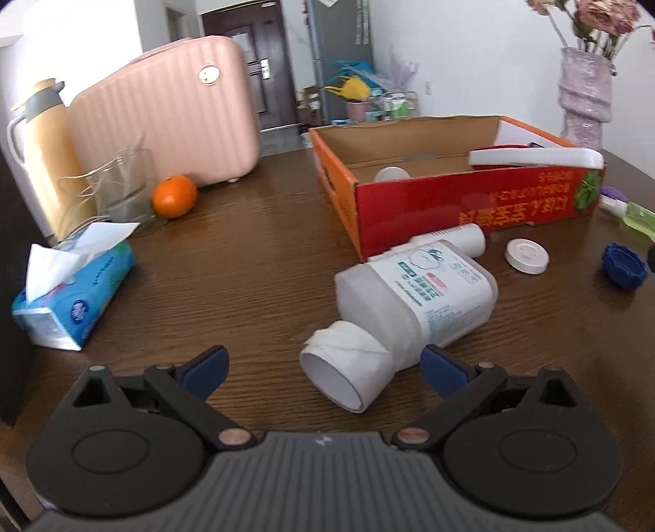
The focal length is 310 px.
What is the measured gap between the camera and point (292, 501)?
4.1 cm

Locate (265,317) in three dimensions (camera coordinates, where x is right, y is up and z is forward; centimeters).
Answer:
(-4.4, -3.3, 22.2)

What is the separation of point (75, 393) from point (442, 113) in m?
1.891

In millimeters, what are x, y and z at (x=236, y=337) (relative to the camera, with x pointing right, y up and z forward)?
(-64, -46, 210)

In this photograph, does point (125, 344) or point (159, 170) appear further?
point (159, 170)

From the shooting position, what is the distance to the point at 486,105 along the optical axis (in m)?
1.088

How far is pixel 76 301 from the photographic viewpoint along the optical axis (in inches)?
8.16

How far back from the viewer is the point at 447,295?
15.6 centimetres

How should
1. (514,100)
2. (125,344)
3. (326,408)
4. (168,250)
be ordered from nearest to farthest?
1. (326,408)
2. (125,344)
3. (168,250)
4. (514,100)

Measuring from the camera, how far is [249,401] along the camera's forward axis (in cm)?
16.8

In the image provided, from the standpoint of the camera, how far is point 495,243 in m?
0.252

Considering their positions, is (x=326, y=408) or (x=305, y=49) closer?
(x=326, y=408)

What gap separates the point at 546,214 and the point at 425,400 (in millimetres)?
245

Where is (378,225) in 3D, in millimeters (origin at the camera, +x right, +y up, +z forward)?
(40, 36, 231)

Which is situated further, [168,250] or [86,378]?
[168,250]

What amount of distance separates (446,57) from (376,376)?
1.762 metres

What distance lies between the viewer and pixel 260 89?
3904 mm

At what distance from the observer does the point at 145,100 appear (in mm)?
332

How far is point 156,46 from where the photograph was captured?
6.371ft

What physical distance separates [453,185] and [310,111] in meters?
3.952

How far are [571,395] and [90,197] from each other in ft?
1.919

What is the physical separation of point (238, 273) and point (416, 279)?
6.50 inches

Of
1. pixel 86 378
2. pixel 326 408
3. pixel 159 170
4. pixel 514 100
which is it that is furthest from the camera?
pixel 514 100
